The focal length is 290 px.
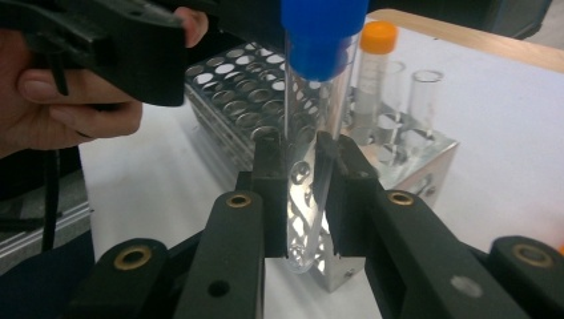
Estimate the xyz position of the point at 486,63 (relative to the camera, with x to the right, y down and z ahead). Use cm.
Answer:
(25.4, -12.0, 35.7)

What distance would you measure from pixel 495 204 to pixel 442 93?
6.05 inches

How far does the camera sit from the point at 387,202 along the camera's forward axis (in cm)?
7.2

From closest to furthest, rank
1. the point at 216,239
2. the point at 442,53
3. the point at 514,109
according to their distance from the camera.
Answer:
the point at 216,239, the point at 514,109, the point at 442,53

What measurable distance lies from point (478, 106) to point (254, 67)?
236mm

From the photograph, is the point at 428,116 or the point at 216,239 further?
the point at 428,116

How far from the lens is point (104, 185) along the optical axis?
298mm

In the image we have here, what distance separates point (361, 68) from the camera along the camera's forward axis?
178mm

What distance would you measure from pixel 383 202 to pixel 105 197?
29.4 cm

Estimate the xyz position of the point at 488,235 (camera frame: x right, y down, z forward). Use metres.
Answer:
(0.146, 0.054, 0.203)

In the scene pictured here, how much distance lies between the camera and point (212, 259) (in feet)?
0.17

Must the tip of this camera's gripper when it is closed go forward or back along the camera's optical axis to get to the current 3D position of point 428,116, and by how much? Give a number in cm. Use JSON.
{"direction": "forward", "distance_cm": 5.7}

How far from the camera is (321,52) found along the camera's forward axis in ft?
0.16

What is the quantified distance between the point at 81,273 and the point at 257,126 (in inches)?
9.70

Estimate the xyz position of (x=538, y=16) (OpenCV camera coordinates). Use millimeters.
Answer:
(1344, -748, 1510)

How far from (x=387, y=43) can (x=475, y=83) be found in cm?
23.5

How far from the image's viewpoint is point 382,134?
18.5cm

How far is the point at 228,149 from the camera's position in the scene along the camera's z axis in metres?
0.26

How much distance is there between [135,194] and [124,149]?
0.269 ft

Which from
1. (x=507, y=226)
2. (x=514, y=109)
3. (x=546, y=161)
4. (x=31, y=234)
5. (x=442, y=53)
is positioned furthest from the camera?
(x=31, y=234)

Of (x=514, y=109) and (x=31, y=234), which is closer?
(x=514, y=109)

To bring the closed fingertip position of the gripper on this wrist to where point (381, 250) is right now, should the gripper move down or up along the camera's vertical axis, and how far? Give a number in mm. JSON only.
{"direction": "down", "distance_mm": 17}

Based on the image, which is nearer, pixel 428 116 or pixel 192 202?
pixel 428 116

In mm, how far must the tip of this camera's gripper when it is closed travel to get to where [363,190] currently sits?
38

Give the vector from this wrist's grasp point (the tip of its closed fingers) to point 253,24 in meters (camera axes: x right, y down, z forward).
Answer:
(-0.022, -0.068, 0.018)

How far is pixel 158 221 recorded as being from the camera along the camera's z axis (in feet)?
0.84

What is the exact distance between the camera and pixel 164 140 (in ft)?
1.11
